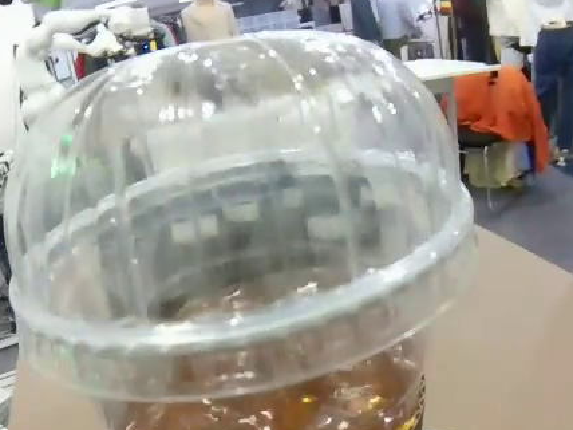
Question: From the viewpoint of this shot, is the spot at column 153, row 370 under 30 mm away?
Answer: no

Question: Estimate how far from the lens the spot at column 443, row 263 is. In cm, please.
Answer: About 7.7 cm.

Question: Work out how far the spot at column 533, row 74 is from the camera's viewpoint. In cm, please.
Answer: Depth: 328.3 cm.

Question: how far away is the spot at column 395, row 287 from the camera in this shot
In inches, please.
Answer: Approximately 2.9 in.

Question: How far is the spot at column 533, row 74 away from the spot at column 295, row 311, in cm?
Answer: About 388.5 cm, straight-line.

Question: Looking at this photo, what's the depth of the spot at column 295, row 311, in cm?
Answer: Somewhere near 7.0 cm.

